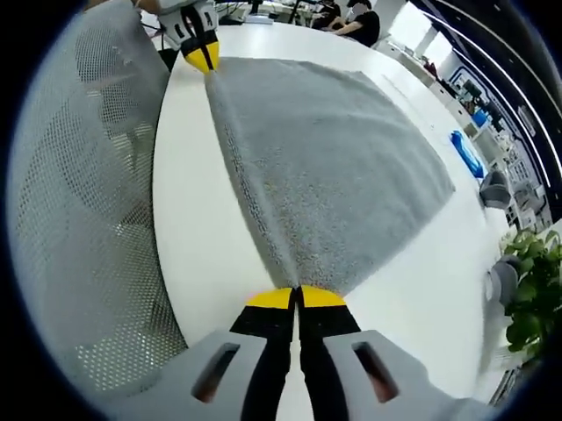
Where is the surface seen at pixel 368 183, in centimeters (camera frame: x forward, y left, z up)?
(18.5, -8.2, 2.2)

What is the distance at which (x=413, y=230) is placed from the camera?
0.182 meters

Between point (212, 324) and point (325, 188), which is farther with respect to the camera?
point (325, 188)

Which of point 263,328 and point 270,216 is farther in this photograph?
point 270,216

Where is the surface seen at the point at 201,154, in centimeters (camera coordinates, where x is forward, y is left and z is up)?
(15.5, 8.4, 4.7)

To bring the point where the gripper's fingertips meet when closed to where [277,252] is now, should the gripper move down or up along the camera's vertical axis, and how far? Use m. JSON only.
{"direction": "up", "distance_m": 0.020}

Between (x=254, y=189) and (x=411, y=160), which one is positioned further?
(x=411, y=160)

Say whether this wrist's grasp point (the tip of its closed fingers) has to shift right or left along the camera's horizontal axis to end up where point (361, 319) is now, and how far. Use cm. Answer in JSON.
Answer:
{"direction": "right", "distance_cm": 4.9}

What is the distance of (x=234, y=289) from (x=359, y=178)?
15.8cm

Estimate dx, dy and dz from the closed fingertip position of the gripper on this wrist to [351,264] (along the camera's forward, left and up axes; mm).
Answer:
(18, -40, 5)

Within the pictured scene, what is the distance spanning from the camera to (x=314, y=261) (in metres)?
0.139

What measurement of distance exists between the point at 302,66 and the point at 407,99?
0.342 meters

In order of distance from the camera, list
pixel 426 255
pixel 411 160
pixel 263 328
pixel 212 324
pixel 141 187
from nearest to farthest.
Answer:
pixel 263 328
pixel 212 324
pixel 141 187
pixel 426 255
pixel 411 160

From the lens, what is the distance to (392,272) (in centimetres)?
15.4

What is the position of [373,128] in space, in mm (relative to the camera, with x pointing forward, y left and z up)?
(236, -121, 112)

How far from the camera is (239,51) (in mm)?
273

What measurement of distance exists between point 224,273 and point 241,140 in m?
0.123

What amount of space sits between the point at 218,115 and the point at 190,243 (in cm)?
14.2

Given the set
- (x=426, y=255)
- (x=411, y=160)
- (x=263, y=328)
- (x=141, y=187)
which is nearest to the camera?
(x=263, y=328)

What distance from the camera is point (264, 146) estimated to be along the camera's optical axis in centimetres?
17.4

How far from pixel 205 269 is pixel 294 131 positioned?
0.525ft

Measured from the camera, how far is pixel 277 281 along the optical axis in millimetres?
128

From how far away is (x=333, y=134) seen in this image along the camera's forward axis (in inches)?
8.00

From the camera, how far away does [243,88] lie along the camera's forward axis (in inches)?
8.15

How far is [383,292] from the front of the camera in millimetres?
143

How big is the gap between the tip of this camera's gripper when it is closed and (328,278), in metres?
0.020

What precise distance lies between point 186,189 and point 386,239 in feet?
0.626
